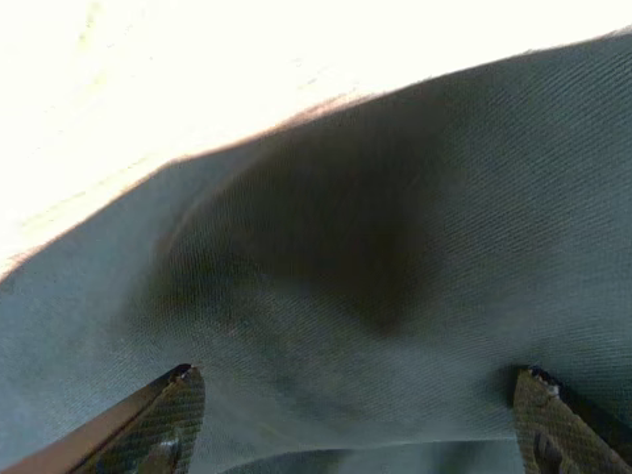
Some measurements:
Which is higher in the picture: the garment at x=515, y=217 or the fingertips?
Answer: In the picture, the garment at x=515, y=217 appears higher than the fingertips.
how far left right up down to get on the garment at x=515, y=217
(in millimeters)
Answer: It needs 34 millimetres to the right and 36 millimetres up.
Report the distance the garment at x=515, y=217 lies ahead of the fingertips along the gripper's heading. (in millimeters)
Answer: Something like 13 millimetres.
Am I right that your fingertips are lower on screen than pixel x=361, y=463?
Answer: No.
